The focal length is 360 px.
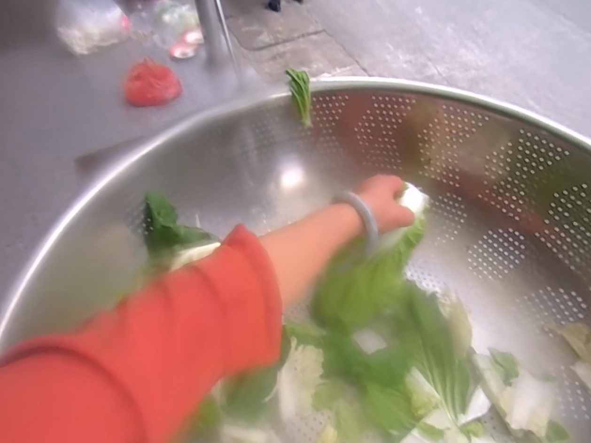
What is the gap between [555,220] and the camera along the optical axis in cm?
46.4

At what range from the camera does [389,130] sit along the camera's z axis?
55.1 centimetres

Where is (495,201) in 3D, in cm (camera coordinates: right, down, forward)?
(28.9, -2.9, 51.5)

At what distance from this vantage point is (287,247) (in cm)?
33.0

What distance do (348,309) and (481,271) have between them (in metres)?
0.210

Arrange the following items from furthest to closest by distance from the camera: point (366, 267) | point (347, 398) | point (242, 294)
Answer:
point (366, 267)
point (347, 398)
point (242, 294)

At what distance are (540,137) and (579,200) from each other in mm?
90

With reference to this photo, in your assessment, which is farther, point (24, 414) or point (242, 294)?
point (242, 294)

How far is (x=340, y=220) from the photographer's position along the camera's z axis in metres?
0.363

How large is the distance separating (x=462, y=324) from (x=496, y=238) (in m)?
0.165

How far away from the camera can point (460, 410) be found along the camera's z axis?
1.316 ft

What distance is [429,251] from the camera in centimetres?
53.7

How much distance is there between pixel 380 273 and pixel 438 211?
0.552 ft

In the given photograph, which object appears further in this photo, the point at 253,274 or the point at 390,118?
the point at 390,118

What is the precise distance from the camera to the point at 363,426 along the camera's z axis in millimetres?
400

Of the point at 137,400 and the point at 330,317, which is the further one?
the point at 330,317

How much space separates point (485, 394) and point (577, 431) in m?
0.088

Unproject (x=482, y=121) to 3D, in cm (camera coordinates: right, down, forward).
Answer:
(25.6, -13.8, 49.0)

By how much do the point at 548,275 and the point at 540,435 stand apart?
195mm

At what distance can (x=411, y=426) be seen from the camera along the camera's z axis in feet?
1.288

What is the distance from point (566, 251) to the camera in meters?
0.457

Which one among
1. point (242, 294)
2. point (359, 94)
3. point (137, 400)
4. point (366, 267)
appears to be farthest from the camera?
point (359, 94)

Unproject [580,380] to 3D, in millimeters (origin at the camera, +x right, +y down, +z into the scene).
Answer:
(319, 178, 399)
